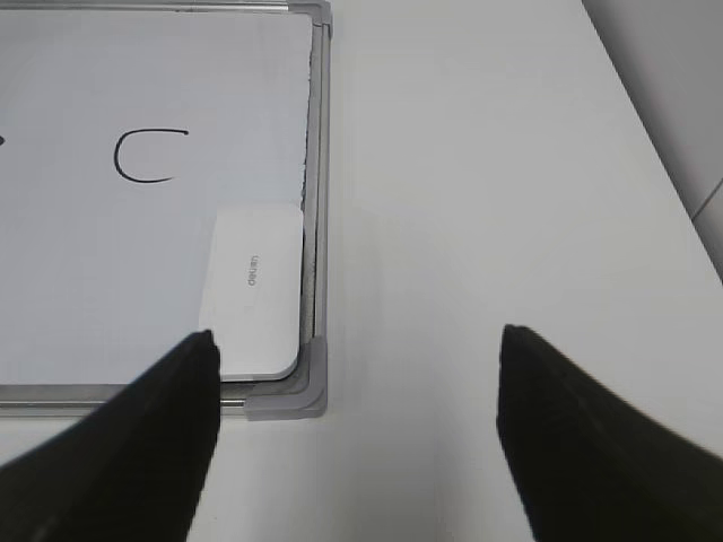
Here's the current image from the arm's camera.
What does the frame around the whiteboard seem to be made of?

Metal with grey plastic corners

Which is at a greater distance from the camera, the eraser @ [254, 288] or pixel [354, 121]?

Pixel [354, 121].

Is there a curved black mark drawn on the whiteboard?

Yes, there is a curved black mark on the board.

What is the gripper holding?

Nothing

